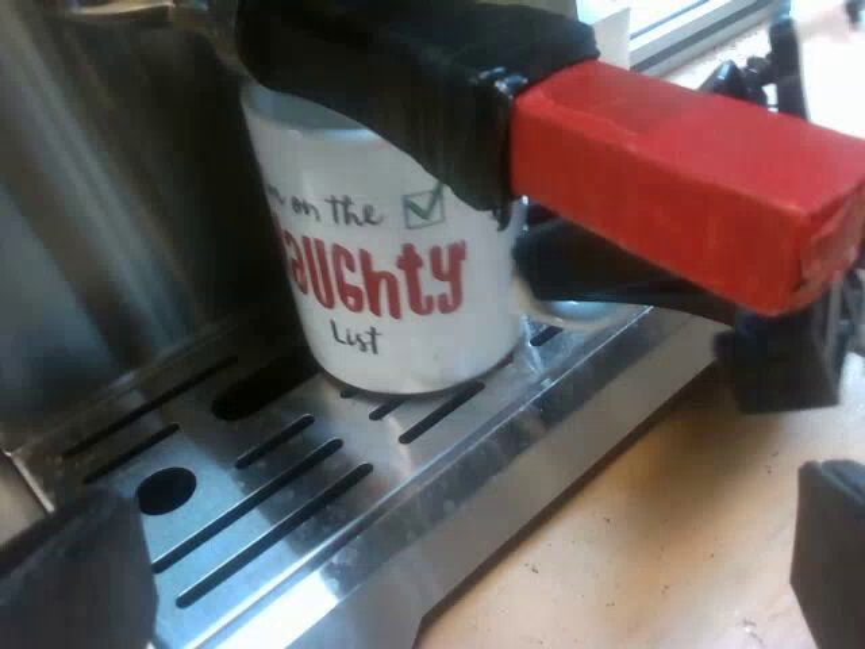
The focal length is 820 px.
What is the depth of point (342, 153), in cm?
20.5
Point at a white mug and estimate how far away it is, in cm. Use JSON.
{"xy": [400, 271], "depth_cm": 23.2}
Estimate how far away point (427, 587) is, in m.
0.243
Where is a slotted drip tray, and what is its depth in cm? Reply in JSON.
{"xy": [287, 486], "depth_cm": 24.5}
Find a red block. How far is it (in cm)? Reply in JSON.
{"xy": [734, 195], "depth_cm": 9.6}
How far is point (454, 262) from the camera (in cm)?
23.5
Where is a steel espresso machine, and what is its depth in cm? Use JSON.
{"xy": [206, 492], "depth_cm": 24.6}
